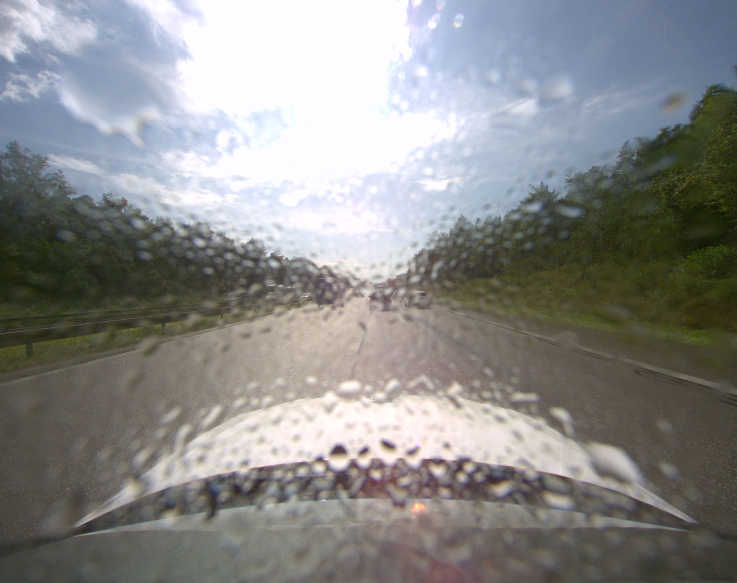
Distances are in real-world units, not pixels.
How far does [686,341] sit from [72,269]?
169 ft

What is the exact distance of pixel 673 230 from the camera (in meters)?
14.9

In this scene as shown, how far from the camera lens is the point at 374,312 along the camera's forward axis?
18767 mm

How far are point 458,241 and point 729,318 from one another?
47.2 meters

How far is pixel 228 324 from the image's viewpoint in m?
13.6

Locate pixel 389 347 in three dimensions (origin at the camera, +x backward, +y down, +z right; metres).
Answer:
(-7.50, 1.49, 0.57)

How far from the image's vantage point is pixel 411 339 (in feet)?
27.8

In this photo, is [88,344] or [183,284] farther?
[183,284]

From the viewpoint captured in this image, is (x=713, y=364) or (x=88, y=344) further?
(x=88, y=344)

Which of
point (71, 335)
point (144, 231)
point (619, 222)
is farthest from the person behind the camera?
point (144, 231)

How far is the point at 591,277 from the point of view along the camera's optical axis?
59.8 feet

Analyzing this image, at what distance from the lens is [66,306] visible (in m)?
29.7

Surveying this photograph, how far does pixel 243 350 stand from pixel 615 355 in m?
8.93

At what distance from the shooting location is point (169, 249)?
56079 millimetres

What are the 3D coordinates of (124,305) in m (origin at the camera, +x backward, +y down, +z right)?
(-36.16, 1.71, -30.97)

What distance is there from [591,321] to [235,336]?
53.3ft

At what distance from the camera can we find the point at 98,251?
35.7 meters

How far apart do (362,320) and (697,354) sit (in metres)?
11.1

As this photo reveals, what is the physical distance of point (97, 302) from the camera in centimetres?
3325

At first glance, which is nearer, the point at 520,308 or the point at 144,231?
the point at 520,308

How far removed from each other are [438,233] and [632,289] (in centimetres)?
5561

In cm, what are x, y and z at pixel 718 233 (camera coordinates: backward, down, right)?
(-1270, -266, 1642)

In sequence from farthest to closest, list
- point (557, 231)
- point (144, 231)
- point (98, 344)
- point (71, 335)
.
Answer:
point (144, 231), point (557, 231), point (98, 344), point (71, 335)
